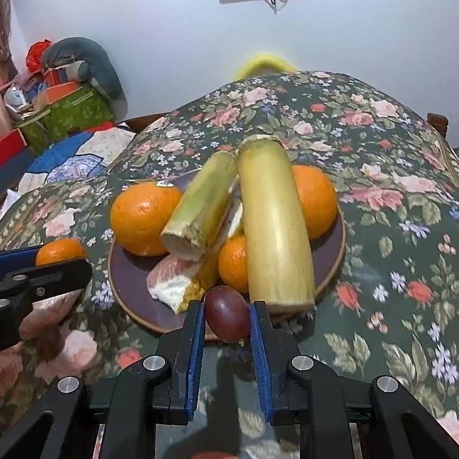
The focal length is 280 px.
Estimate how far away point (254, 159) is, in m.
0.168
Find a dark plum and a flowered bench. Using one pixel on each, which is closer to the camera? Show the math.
Dark plum: pixel (227, 313), depth ≈ 11.2 cm
Flowered bench: pixel (435, 259), depth ≈ 17.8 cm
Compare the depths: 11.2 < 17.8
Answer: dark plum
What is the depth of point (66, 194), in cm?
33.8
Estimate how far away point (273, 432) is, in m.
0.118
